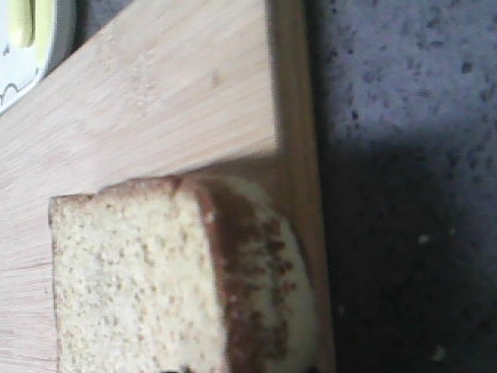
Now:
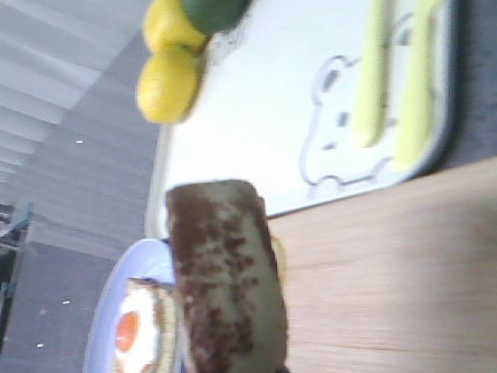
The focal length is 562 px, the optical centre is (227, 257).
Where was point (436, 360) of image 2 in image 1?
hidden
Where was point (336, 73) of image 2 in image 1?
out of view
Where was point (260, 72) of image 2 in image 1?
out of view
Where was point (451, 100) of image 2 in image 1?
out of view
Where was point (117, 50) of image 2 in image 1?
out of view
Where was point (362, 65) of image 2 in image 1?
out of view
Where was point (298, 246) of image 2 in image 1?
out of view
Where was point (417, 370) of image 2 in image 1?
hidden
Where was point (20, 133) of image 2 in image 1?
out of view
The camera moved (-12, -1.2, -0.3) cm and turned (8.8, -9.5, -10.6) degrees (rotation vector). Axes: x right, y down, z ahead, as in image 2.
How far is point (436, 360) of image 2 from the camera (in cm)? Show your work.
Match in image 1: hidden, so can't triangulate
Depth: about 24.8 cm
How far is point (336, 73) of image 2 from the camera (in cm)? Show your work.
Match in image 1: out of view, so can't triangulate
Depth: about 38.9 cm
